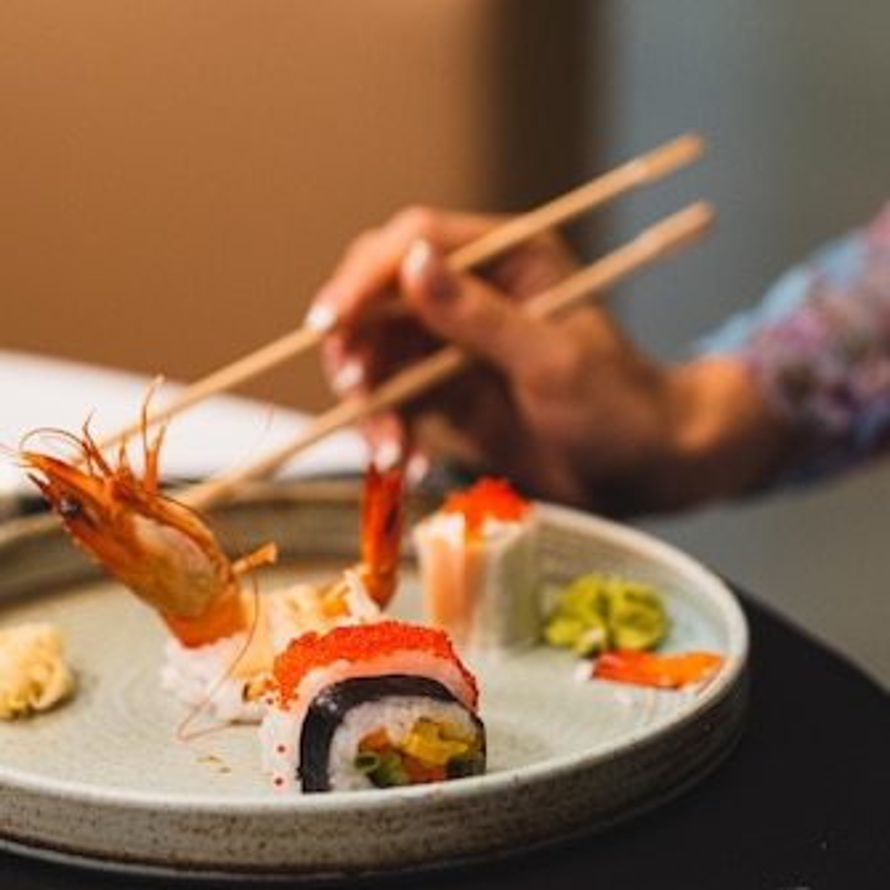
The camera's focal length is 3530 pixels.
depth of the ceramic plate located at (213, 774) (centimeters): 93.5
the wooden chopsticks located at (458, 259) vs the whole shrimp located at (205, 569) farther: wooden chopsticks
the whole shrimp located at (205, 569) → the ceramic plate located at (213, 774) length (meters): 0.062
